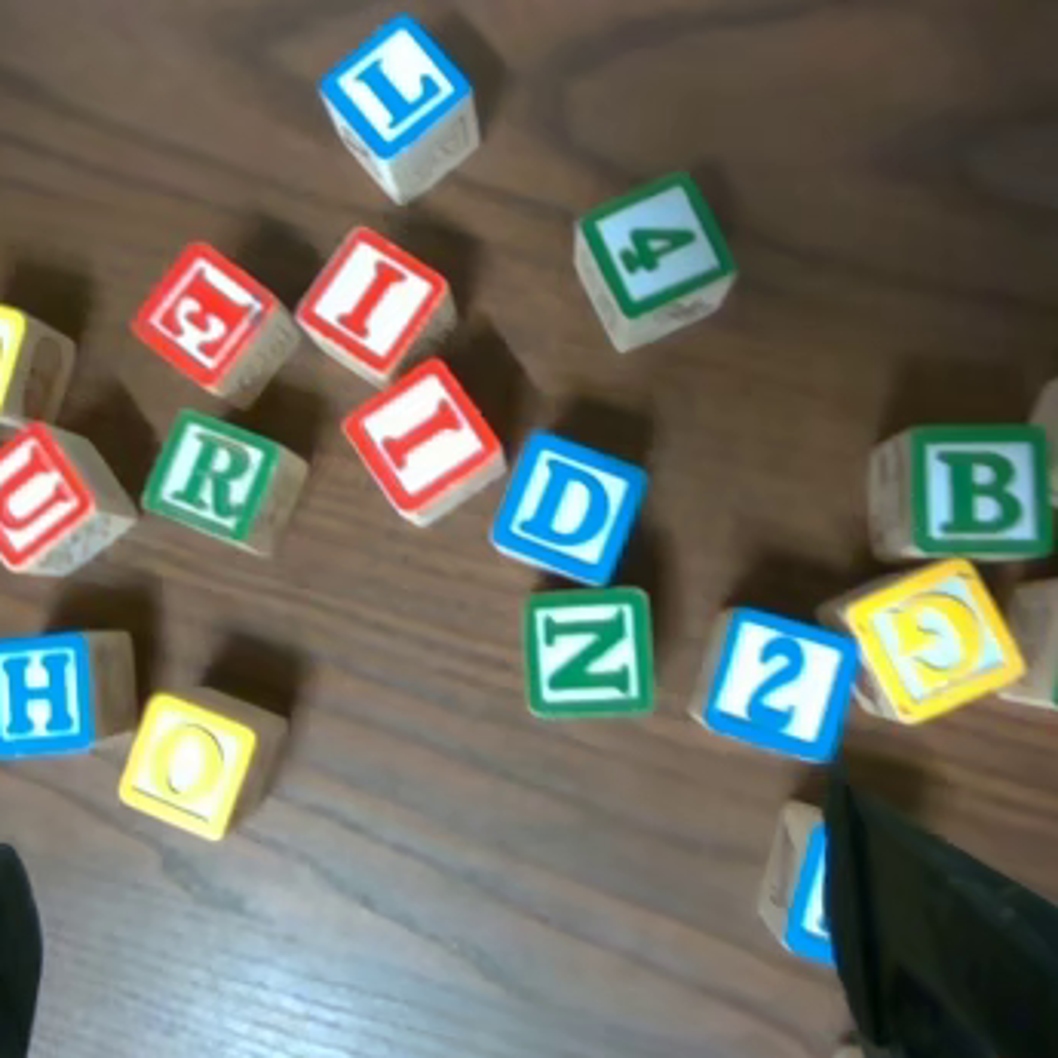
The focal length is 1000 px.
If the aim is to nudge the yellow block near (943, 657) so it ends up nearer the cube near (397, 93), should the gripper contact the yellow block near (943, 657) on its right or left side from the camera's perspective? right
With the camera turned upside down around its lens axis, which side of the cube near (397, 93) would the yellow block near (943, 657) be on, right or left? left
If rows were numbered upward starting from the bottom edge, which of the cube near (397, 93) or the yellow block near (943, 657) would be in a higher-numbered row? the cube
